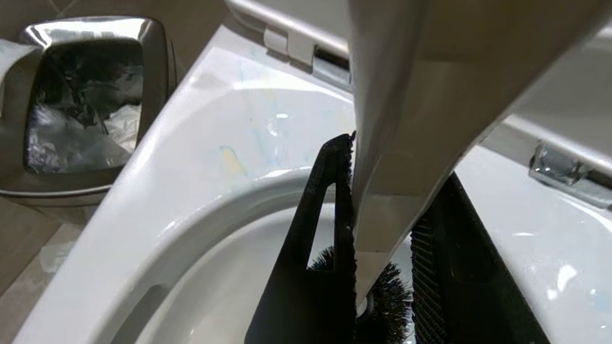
1. Is pixel (555, 201) nearer than 46 cm to the camera or not?
Yes.
2. Tell me how far it is between pixel (611, 308) and pixel (110, 142).
51.5 cm.
3. Which sits closer to the camera, pixel (66, 111) or pixel (549, 188), in this frame?
Pixel (549, 188).
4. Along the viewing direction, how far away is pixel (110, 142)?
50.9 cm.
5. From the camera's point of view, is pixel (30, 176) or pixel (611, 308) farther away?
Pixel (30, 176).
6. Is the separation between pixel (312, 152) and the camera under 12 cm?
No.
7. What's the length of the vector from pixel (555, 201) to pixel (66, 111)?
53.9 cm.
